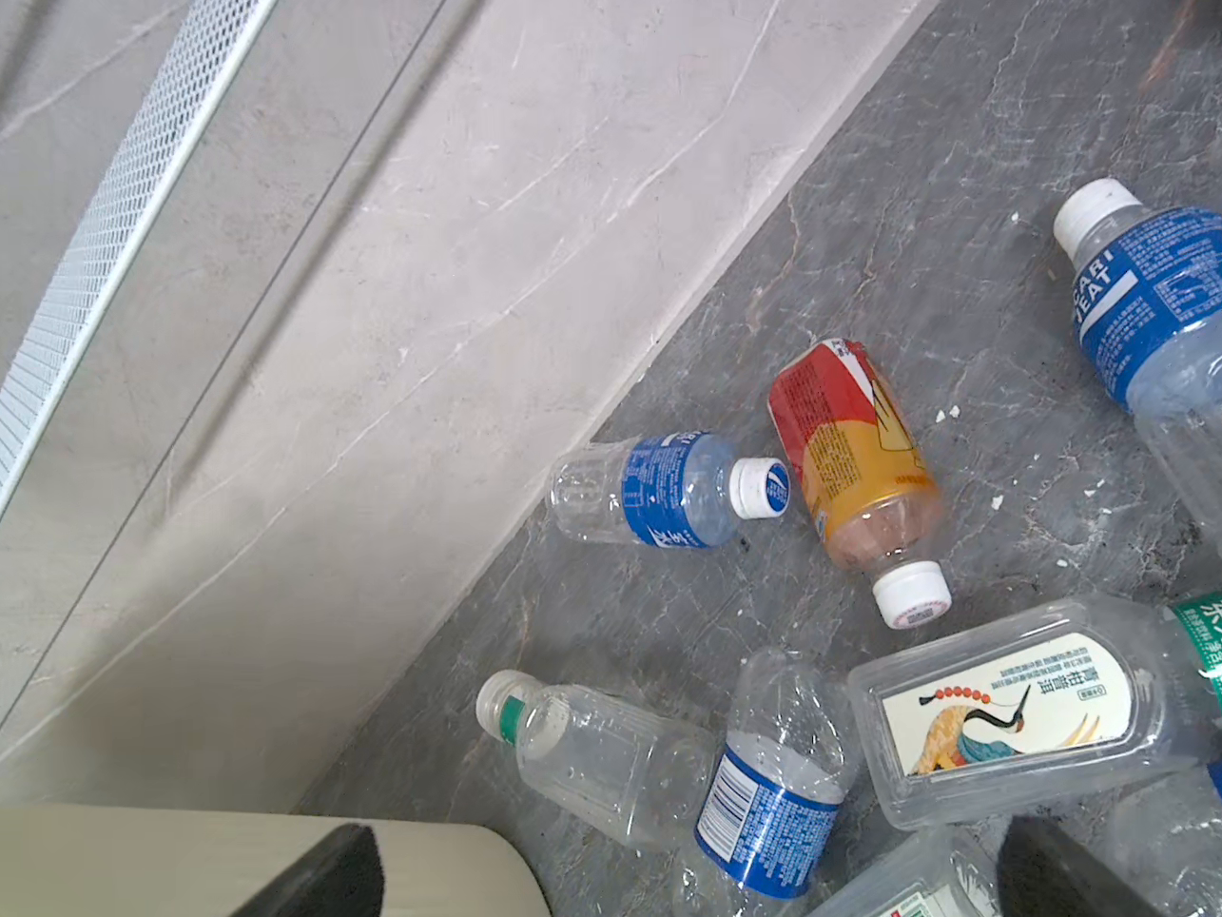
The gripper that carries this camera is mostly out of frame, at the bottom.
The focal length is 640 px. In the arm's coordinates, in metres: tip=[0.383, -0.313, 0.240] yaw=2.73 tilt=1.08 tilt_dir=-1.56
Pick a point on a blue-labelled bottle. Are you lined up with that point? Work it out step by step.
Blue-labelled bottle: pixel (650, 489)
Where the gripper would land if it went straight down: (1027, 851)
Error right in the picture ~ -0.143 m
Error up in the picture ~ 0.169 m
Picture right, in the arm's axes = (cos(yaw), sin(yaw)) = (cos(2.73), sin(2.73)) = (-0.916, 0.400)
Picture up, in the arm's axes = (-sin(yaw), cos(yaw)) = (-0.400, -0.916)
Move = error right * picture right + error up * picture up = -0.143 * (-0.916, 0.400) + 0.169 * (-0.400, -0.916) = (0.063, -0.212) m
New position = tip + move = (0.383, -0.313) + (0.063, -0.212) = (0.446, -0.525) m
Distance to move = sqrt(0.063**2 + (-0.212)**2) = 0.221 m
Lined up (within 0.02 m)? 0.221 >= 0.02, so no
